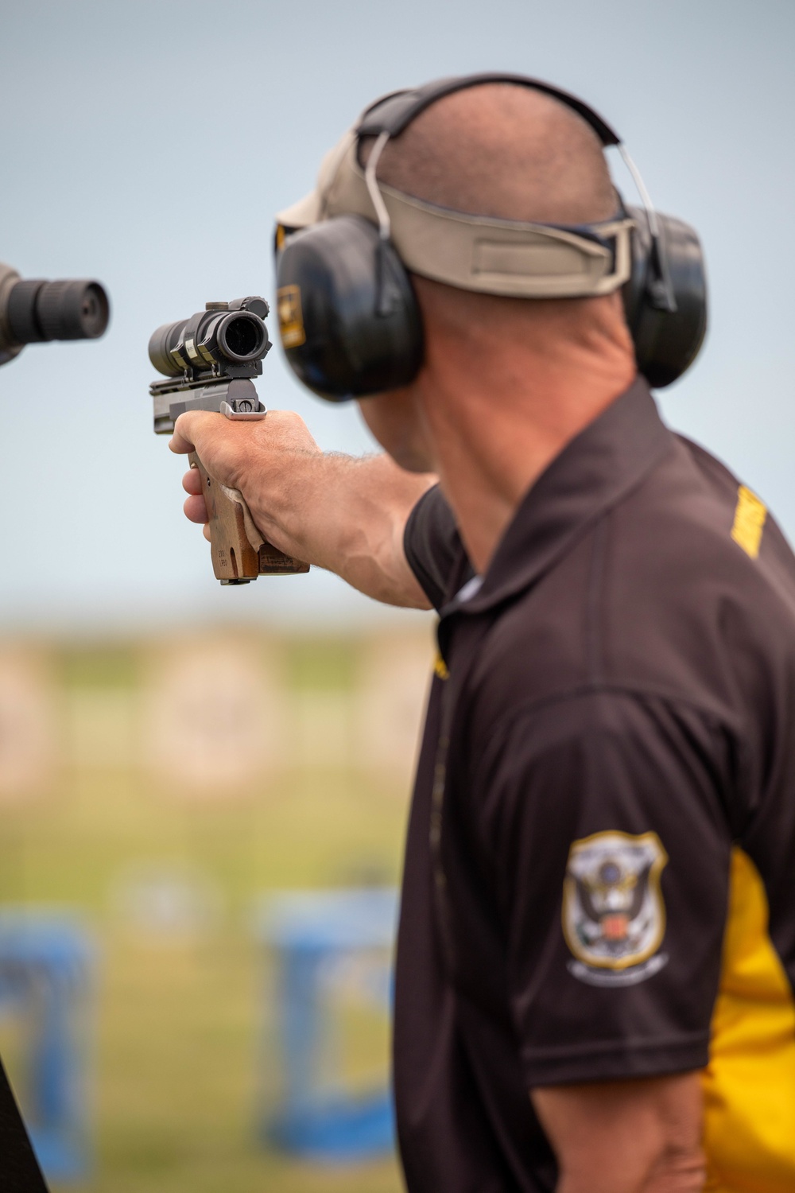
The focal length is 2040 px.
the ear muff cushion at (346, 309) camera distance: 1.07 m.
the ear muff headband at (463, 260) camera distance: 1.04 m.
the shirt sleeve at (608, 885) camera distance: 0.97 m.
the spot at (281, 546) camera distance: 1.58 m.
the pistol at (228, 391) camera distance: 1.58 m.
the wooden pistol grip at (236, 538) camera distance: 1.59 m.
